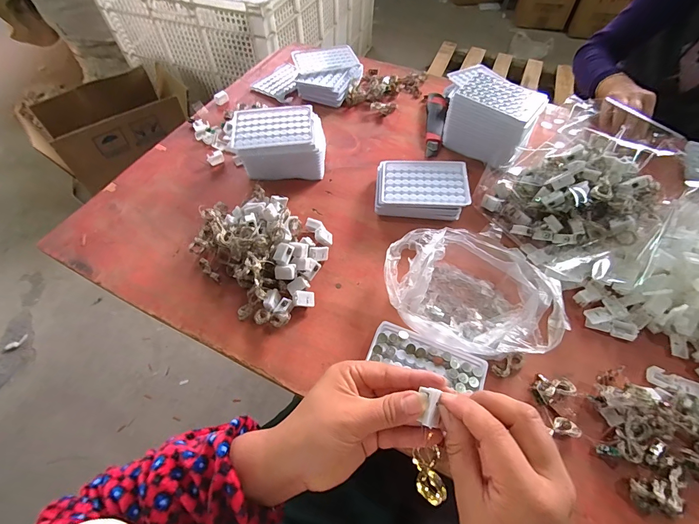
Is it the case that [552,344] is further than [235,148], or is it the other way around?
[235,148]

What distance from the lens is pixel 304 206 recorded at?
55.7 centimetres

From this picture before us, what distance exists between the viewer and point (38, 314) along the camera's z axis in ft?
3.35

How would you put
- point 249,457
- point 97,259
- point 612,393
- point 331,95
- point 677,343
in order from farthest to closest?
1. point 331,95
2. point 97,259
3. point 677,343
4. point 612,393
5. point 249,457

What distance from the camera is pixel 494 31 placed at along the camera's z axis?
1.82m

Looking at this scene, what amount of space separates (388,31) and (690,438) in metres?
2.68

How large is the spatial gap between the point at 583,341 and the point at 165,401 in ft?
3.10

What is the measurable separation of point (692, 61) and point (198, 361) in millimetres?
1356

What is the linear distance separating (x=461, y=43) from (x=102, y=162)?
1906mm

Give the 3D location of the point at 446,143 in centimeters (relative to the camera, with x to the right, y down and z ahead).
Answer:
(17.6, -21.5, 62.6)

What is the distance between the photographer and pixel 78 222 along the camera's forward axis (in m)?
0.53

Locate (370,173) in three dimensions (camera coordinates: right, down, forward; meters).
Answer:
(0.037, -0.153, 0.596)

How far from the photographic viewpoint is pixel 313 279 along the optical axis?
18.81 inches

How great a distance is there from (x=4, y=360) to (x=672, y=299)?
1454 millimetres

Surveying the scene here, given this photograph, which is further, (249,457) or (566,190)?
(566,190)

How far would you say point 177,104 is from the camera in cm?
113.5

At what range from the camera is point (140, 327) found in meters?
0.99

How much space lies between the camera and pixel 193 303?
463 millimetres

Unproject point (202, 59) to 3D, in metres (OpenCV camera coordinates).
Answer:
(-0.495, -0.681, 1.162)

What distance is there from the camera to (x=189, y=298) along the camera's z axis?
0.47 m

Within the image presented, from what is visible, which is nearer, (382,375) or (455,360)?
(382,375)

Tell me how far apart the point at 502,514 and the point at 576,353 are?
11.70 inches

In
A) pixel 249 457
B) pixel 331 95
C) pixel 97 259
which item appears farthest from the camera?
pixel 331 95
